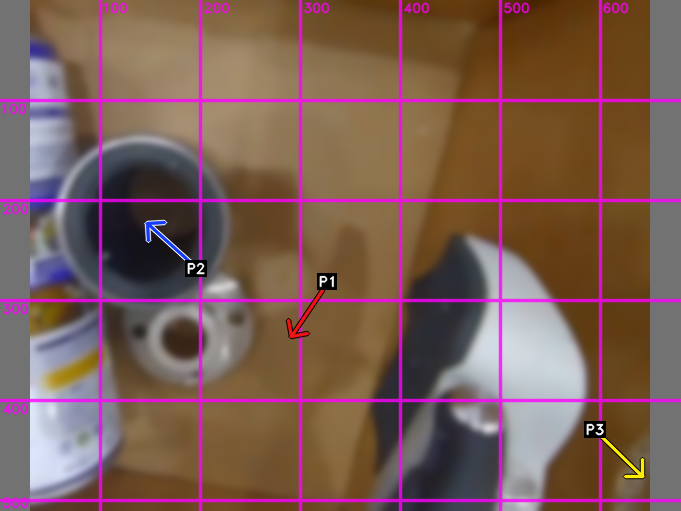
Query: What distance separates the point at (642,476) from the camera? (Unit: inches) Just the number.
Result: 4.5
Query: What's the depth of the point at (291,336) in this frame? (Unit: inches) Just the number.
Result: 8.9
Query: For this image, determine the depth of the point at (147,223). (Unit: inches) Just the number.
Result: 7.9
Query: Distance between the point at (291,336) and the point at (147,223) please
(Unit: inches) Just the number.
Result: 3.2
